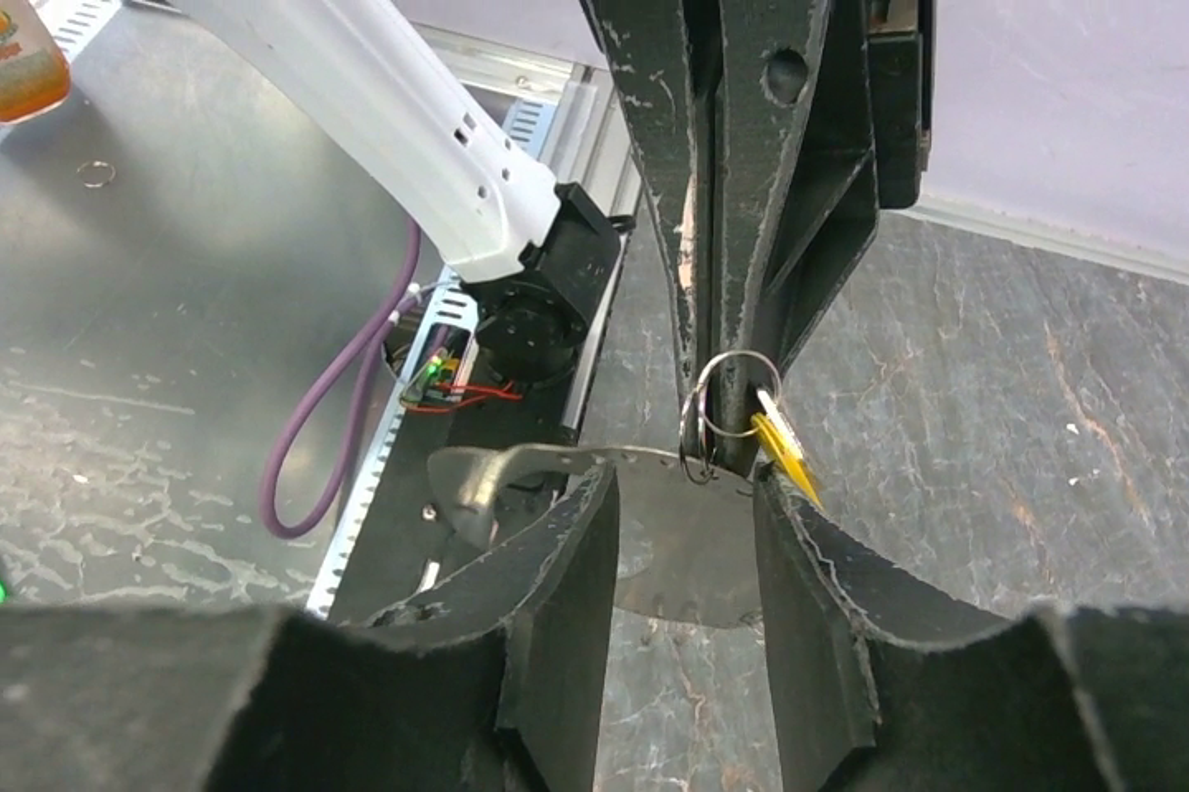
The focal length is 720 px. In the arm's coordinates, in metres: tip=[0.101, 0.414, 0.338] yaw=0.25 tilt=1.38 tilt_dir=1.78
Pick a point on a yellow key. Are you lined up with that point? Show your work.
Yellow key: at (772, 428)
Going straight down, the gripper lands at: (595, 673)
Error right in the image ≈ 0.017 m
Error up in the image ≈ 0.010 m
Image right, in the arm's axes = (cos(yaw), sin(yaw)) = (cos(0.25), sin(0.25)) = (0.969, 0.247)
Image up, in the arm's axes = (-sin(yaw), cos(yaw)) = (-0.247, 0.969)
Move = error right · image right + error up · image up = 0.017 · (0.969, 0.247) + 0.010 · (-0.247, 0.969) = (0.014, 0.014) m
New position = tip + move = (0.101, 0.414) + (0.014, 0.014) = (0.115, 0.428) m
Distance to move = √(0.014² + 0.014²) = 0.01980 m
Lined up (within 0.02 m)? 0.01980 < 0.02, so yes
